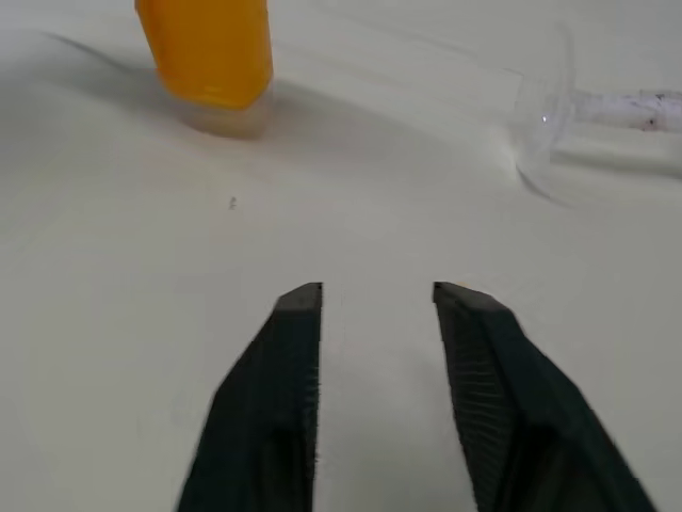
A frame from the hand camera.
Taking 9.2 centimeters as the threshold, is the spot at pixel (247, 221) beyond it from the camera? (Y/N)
Y

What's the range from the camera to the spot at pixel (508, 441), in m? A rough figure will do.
0.06

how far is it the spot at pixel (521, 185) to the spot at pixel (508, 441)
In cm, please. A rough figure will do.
19

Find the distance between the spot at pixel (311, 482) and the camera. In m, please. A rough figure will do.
0.07

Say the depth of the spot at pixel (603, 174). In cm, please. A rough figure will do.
23

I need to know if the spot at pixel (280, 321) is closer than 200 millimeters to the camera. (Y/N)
Y

